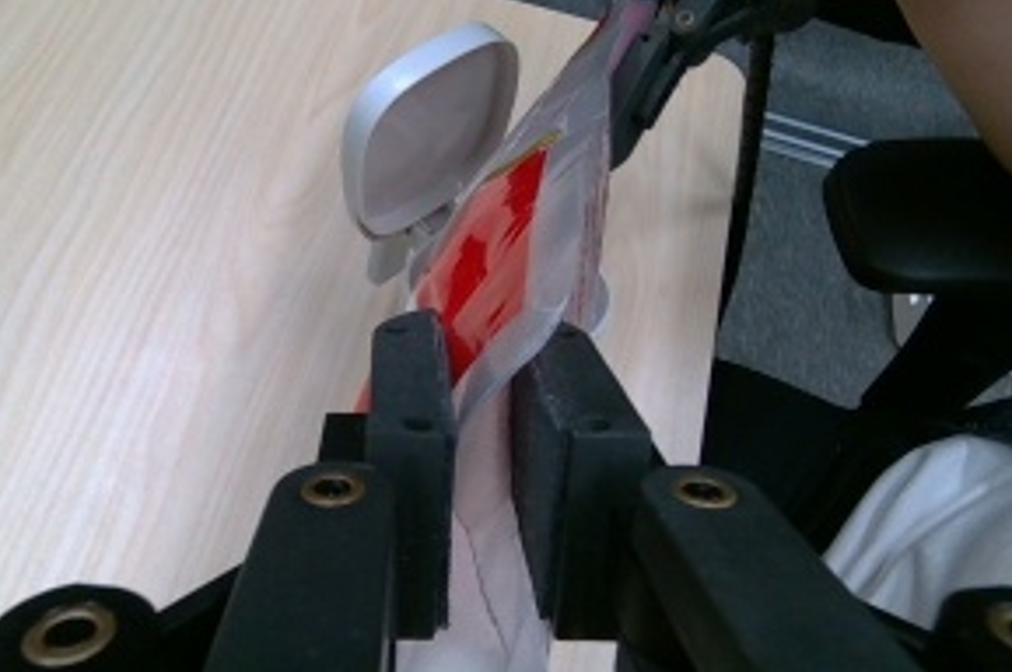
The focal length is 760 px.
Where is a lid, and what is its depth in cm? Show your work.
Location: (432, 110)
Edge pixels: (348, 201), (506, 43)
Size in pixels = sqrt((506 - 348)^2 + (201 - 43)^2) = 223 px
Actual size ≈ 7.6 cm
Depth = focal length * actual size / size in pixels = 760 * 7.6 / 223 = 25.9 cm
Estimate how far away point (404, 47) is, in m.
0.486
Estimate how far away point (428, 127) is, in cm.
27.0
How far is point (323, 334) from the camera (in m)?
0.400
